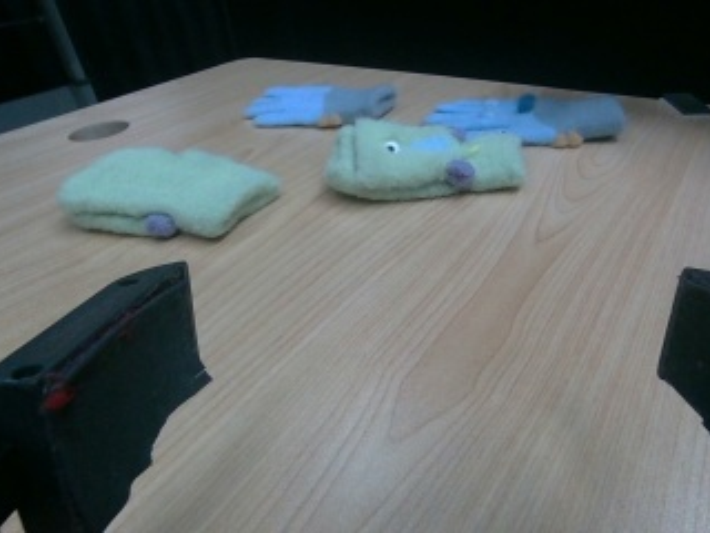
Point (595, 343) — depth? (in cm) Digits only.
17.1
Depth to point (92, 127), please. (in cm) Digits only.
44.8
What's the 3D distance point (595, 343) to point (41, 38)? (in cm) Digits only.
178.4
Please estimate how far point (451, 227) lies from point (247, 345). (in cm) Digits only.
11.9
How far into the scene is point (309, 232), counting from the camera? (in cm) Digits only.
25.6
